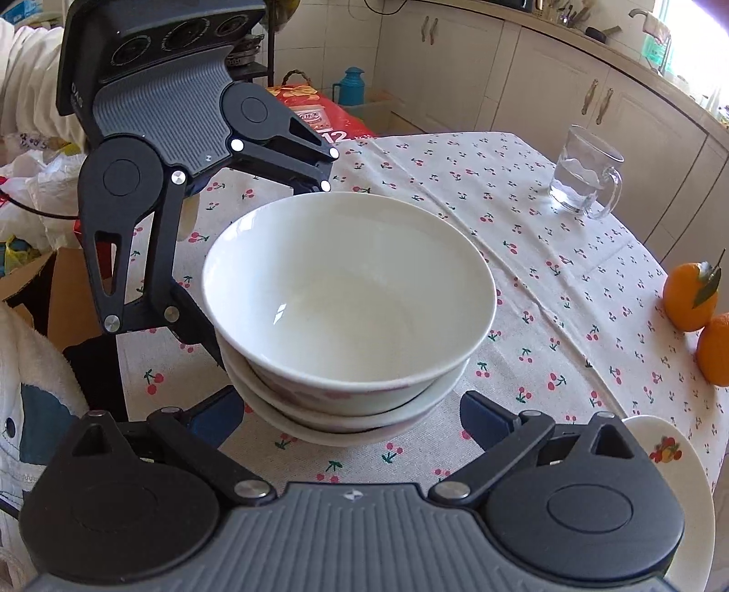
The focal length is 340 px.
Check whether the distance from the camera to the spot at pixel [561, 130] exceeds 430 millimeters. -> Yes
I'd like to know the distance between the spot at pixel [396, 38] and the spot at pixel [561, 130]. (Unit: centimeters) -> 98.7
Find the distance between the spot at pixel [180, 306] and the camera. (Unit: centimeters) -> 13.3
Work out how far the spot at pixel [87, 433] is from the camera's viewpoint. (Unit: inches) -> 2.4
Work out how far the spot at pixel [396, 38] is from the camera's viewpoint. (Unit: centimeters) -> 128.0
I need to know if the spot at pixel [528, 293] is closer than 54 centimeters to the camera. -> Yes
